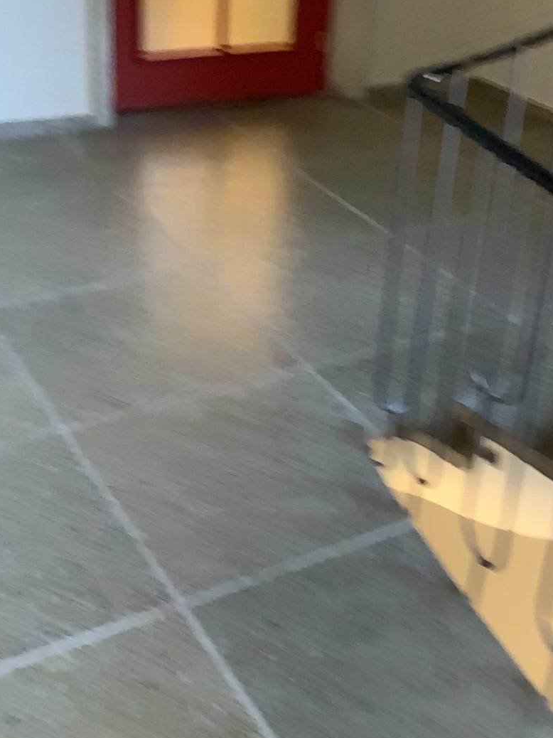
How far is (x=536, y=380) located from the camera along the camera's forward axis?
119 inches

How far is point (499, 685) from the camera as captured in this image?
213 centimetres

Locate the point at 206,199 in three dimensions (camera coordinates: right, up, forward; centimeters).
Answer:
(-25, 61, 408)

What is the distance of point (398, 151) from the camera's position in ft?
15.1

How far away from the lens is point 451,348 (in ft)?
10.4

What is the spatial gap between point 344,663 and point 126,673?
402mm

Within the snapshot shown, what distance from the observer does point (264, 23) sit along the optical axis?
16.0ft

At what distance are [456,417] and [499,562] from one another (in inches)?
19.7

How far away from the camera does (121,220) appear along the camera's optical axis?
3875 mm

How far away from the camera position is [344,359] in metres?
3.13

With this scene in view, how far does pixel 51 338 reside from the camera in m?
3.16

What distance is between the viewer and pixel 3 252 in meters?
3.61

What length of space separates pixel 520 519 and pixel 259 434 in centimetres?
88

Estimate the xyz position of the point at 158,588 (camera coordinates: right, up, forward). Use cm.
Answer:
(-24, -44, 232)

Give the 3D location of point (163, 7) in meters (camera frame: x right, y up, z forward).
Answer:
(-0.47, 1.49, 4.62)
